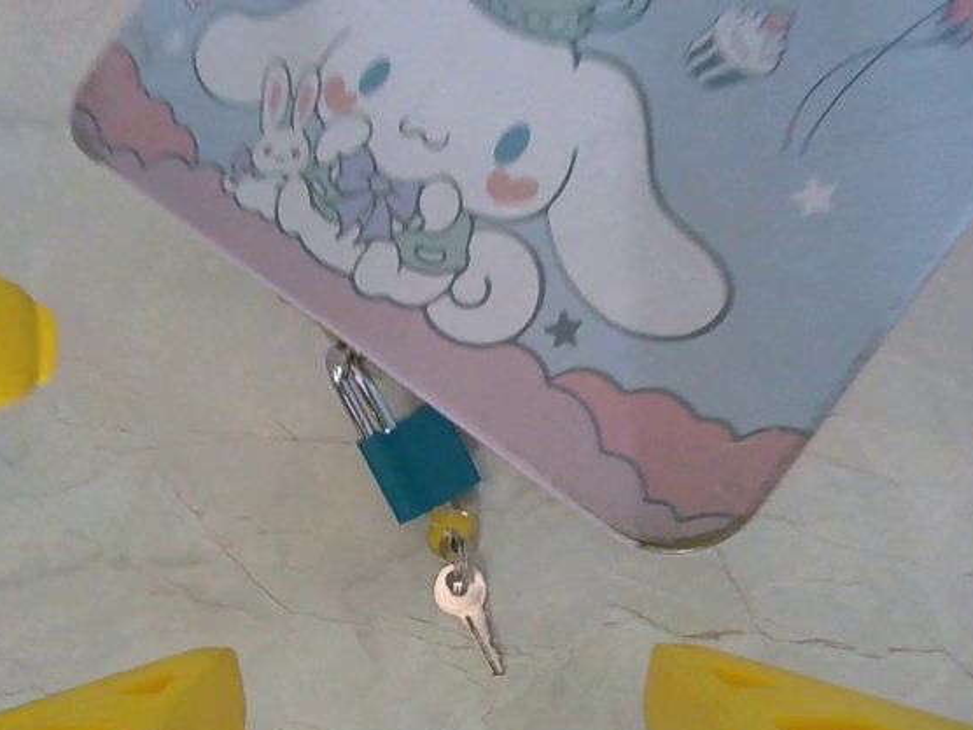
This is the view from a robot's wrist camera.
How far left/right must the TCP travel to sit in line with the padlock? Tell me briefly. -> For the padlock: 5mm left.
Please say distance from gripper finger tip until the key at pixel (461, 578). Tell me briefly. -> The key at pixel (461, 578) is 90mm away.
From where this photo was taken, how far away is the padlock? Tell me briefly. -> Its depth is about 178mm.
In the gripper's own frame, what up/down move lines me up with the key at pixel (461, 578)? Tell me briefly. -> Go 45mm down.
